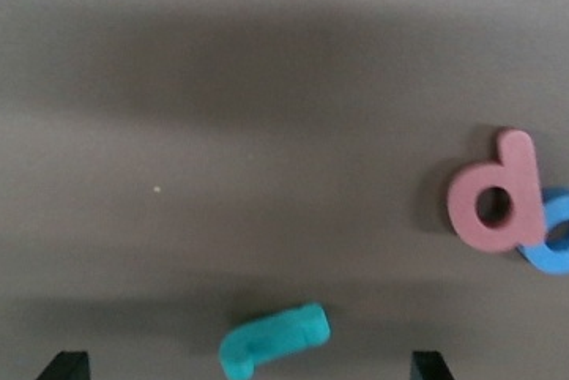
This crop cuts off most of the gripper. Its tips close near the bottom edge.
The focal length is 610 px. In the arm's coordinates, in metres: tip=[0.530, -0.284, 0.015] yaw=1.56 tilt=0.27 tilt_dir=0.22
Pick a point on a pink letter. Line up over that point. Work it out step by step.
Pink letter: at (524, 227)
Spot straight below the gripper: (249, 340)
Error right in the picture ≈ 0.077 m
Error up in the picture ≈ 0.033 m
Picture right, in the arm's axes = (cos(yaw), sin(yaw)) = (cos(1.56), sin(1.56)) = (0.011, 1.000)
Picture up, in the arm's axes = (-sin(yaw), cos(yaw)) = (-1.000, 0.011)
Move = error right × picture right + error up × picture up = 0.077 × (0.011, 1.000) + 0.033 × (-1.000, 0.011) = (-0.032, 0.077) m
Target = tip + move = (0.530, -0.284) + (-0.032, 0.077) = (0.498, -0.207) m
Length of the move = √((-0.032)² + 0.077²) = 0.083 m
Already lined up (within 0.02 m)? 0.083 ≥ 0.02, so no
